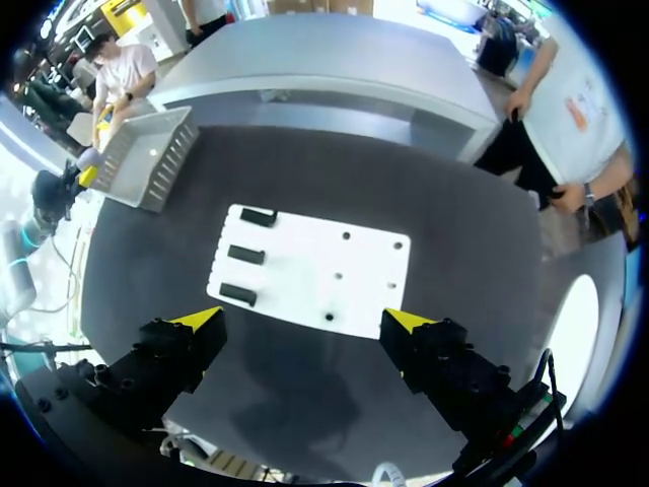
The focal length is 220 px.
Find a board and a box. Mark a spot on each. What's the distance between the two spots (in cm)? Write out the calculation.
Board: at (314, 269), depth ≈ 30.7 cm
Box: at (146, 158), depth ≈ 41.8 cm
Difference across the image ≈ 51.3 cm
Depth difference = 41.8 - 30.7 = 11.1 cm
Total distance = √(difference across the image² + depth difference²) = √(51.3² + 11.1²) = 52.5 cm
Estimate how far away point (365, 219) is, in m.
0.324
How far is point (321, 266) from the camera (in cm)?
30.7
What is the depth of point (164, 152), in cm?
32.1
